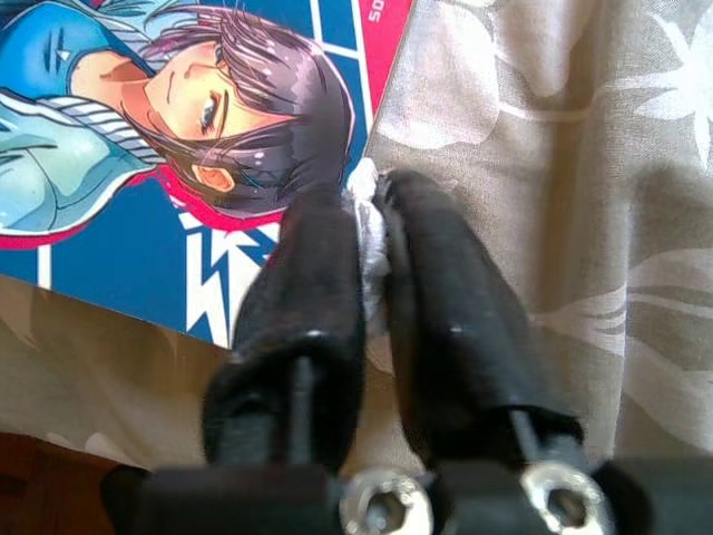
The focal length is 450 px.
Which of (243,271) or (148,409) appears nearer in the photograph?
(243,271)

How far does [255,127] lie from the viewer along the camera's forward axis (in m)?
0.112

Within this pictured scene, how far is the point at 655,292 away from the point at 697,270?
0.010 metres

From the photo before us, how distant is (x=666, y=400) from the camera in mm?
113

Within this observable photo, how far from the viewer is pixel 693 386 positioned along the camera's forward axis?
0.110 m

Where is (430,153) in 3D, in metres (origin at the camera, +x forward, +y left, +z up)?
(0.119, -0.020, 0.029)

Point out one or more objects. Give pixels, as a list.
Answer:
- small white crumpled wad (367, 229)

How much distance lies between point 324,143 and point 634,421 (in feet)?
0.354

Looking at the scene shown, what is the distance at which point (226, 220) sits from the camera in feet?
0.357

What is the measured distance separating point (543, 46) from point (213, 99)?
0.088 metres

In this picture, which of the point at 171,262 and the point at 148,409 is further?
the point at 148,409

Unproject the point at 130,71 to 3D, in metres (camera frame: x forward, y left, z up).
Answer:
(0.114, 0.057, 0.049)

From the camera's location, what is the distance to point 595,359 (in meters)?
0.110

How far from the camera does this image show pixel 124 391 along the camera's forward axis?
0.136 m

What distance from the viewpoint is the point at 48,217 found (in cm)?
10.8

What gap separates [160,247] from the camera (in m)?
0.108

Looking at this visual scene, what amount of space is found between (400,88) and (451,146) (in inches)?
0.81
